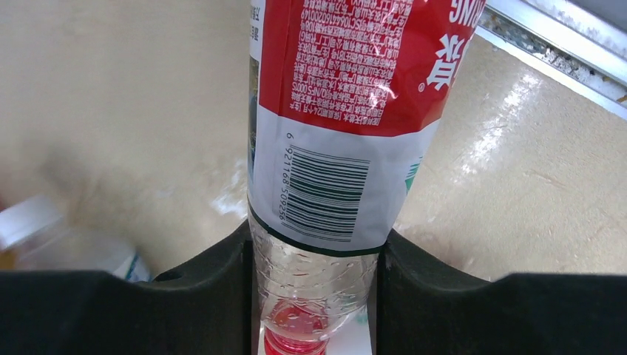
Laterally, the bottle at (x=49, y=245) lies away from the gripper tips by 15.6 centimetres left.
